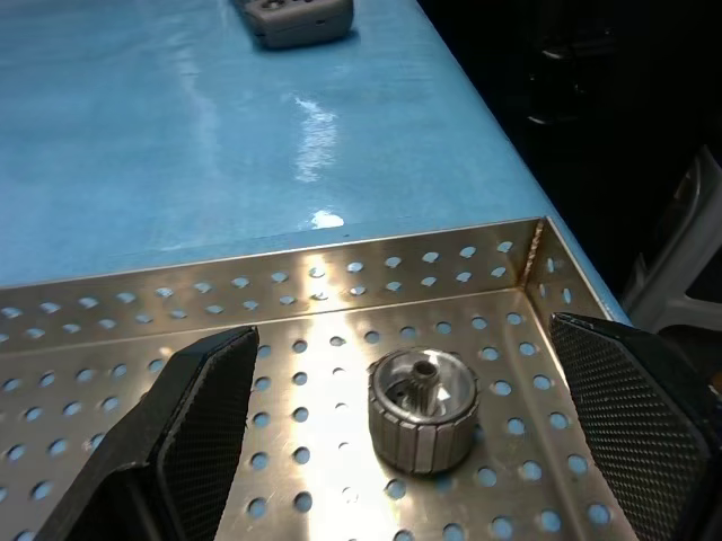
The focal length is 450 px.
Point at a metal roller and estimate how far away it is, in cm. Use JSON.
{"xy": [422, 389], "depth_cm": 14.9}
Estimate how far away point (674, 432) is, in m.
0.064
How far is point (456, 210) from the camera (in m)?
0.251
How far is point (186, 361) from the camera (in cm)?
7.9
